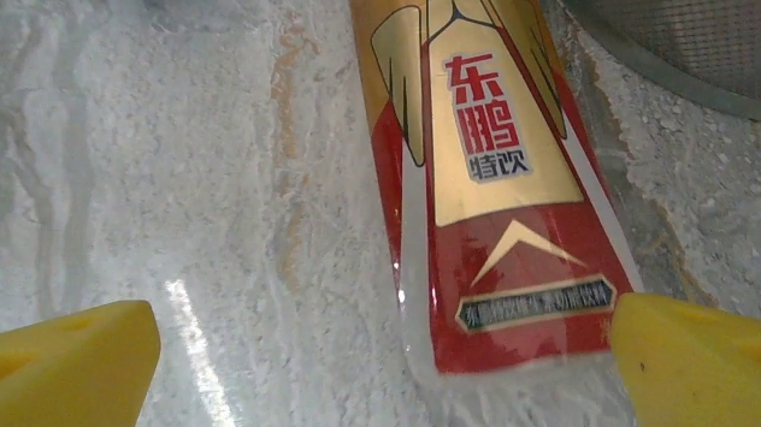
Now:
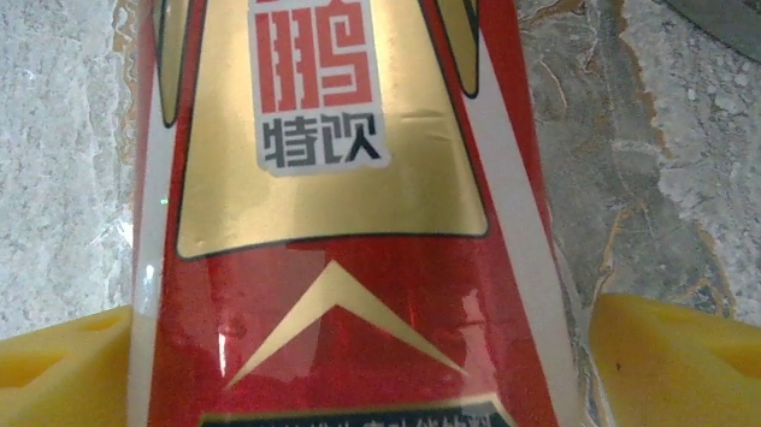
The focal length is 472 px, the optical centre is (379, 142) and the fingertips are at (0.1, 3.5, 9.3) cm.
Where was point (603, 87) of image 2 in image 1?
[586, 115]
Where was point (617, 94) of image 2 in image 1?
[595, 119]
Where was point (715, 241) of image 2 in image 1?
[668, 212]
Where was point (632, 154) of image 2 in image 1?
[608, 157]
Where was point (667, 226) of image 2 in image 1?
[635, 203]
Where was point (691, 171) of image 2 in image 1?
[648, 167]
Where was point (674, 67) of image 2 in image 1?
[632, 103]
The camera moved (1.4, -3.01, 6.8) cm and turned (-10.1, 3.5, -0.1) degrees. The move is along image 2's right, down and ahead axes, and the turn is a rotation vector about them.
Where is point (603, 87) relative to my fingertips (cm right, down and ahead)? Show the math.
Match in image 1: (586, 115)
Lens distortion: small
With the camera's turn undone = (586, 115) rotated by (10.1, -3.5, 0.1) degrees = (557, 32)
Disparity in y = 32 − 87 = -55 px
Pixels from centre = 32 − 142 = -110 px
Depth = (focal length × move down − pixels from centre × move ahead) ÷ disparity = (472 × (-3.01) − (-110) × 6.8) ÷ (-55) = (-1420.72 − (-748)) ÷ (-55) = -672.72 ÷ (-55) = 12.2 cm
Right of the camera = (x − centre x) × depth ÷ focal length = (603 − 379) × 12.2 ÷ 472 = 5.8 cm
Down from the camera = (y − centre y) × depth ÷ focal length = (87 − 142) × 12.2 ÷ 472 = -1.4 cm
Offset = (right, down, depth) − fingertips = (5.8, -1.4, 12.2) − (0.1, 3.5, 9.3) = (5.7, -4.9, 2.9) cm
Between the fingers? no
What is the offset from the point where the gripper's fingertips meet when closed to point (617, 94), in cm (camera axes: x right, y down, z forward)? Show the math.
Match in image 1: (595, 119)
Lens distortion: small
With the camera's turn undone = (595, 119) rotated by (10.1, -3.5, 0.1) degrees = (566, 36)
Disparity in y = 36 − 94 = -58 px
Pixels from centre = 36 − 142 = -106 px
Depth = (focal length × move down − pixels from centre × move ahead) ÷ disparity = (472 × (-3.01) − (-106) × 6.8) ÷ (-58) = (-1420.72 − (-720.8)) ÷ (-58) = -699.92 ÷ (-58) = 12.1 cm
Right of the camera = (x − centre x) × depth ÷ focal length = (617 − 379) × 12.1 ÷ 472 = 6.1 cm
Down from the camera = (y − centre y) × depth ÷ focal length = (94 − 142) × 12.1 ÷ 472 = -1.2 cm
Offset = (right, down, depth) − fingertips = (6.1, -1.2, 12.1) − (0.1, 3.5, 9.3) = (6.0, -4.7, 2.8) cm
Between the fingers? no
